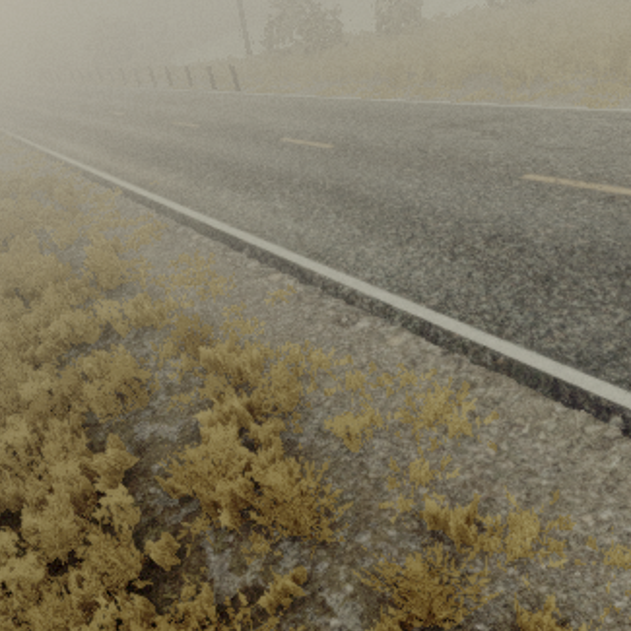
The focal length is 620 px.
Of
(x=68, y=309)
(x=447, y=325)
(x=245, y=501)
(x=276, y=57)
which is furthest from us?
(x=276, y=57)

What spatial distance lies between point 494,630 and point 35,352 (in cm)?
711

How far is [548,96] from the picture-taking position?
14735mm

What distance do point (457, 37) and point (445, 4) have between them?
1843cm

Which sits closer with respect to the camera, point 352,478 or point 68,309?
point 352,478

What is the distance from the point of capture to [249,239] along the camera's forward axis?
10.6m

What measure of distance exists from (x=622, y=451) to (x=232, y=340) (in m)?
4.24

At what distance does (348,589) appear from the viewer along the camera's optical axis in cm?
452

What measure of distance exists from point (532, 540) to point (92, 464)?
421cm

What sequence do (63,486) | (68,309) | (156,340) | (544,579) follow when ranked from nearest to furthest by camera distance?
(544,579) → (63,486) → (156,340) → (68,309)

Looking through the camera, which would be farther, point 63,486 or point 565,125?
point 565,125

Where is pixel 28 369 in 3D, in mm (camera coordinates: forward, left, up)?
(8365, 3972, -756)

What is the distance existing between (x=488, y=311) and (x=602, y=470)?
95.1 inches

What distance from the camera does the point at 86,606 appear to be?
4.93m

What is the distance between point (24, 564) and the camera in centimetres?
504

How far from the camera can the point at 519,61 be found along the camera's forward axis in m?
16.7

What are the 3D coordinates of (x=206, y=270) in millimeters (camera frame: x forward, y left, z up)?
(10085, 1794, 716)

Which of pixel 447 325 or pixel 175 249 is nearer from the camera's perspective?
pixel 447 325

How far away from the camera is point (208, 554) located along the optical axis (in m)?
5.13

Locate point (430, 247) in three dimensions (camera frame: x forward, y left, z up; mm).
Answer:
(8645, -1551, 921)

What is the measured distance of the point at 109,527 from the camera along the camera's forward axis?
5801mm

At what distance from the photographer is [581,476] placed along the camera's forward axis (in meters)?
4.99
